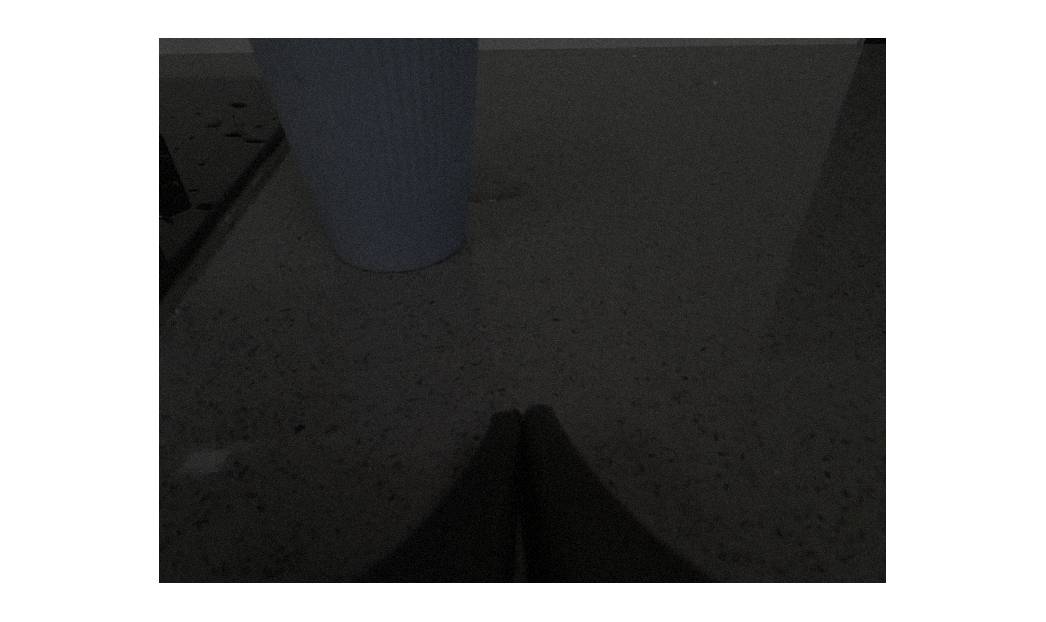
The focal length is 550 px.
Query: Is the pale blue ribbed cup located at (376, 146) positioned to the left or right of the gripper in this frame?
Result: Left
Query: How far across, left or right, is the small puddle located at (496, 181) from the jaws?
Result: Left: 14 millimetres
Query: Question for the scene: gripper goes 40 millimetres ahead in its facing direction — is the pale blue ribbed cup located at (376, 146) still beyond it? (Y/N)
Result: Y
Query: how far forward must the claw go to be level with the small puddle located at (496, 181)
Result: 197 millimetres
